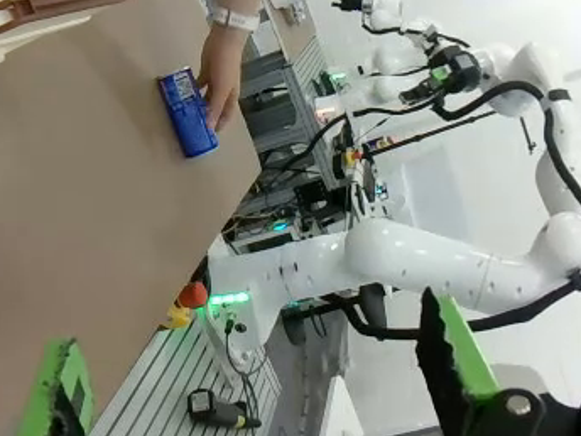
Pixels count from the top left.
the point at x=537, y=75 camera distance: 113 cm
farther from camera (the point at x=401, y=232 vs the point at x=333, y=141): the point at x=333, y=141
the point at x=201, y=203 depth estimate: 94 cm
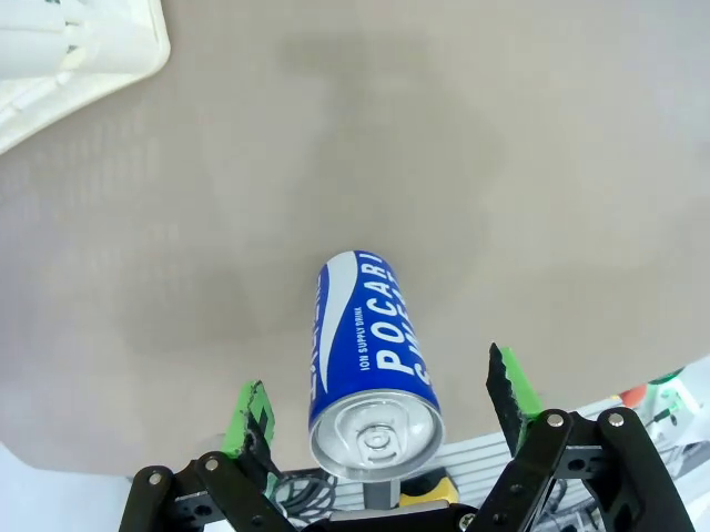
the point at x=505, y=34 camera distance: 20 cm
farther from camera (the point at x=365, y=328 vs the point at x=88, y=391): the point at x=88, y=391
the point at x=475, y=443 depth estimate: 54 cm
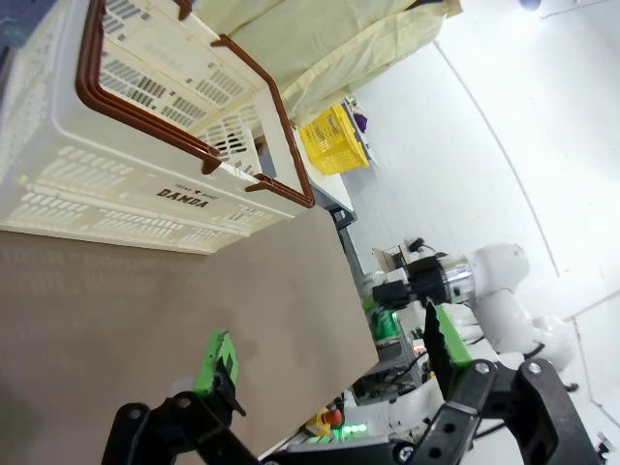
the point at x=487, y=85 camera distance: 397 cm
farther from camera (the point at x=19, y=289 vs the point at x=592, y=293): the point at x=592, y=293
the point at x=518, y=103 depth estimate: 378 cm
